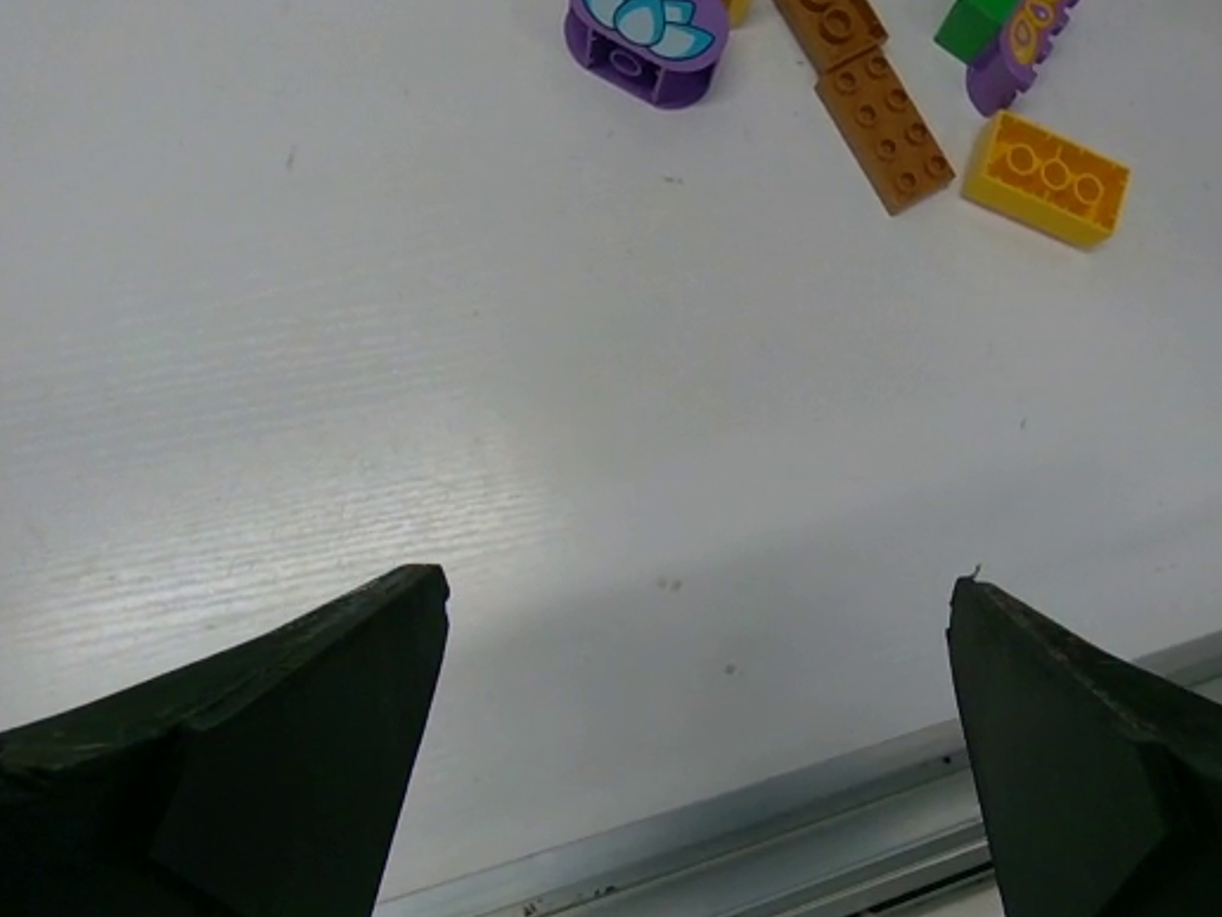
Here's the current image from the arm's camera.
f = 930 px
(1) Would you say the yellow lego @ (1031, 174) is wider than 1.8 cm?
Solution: Yes
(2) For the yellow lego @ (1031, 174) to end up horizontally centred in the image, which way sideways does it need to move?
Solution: Left
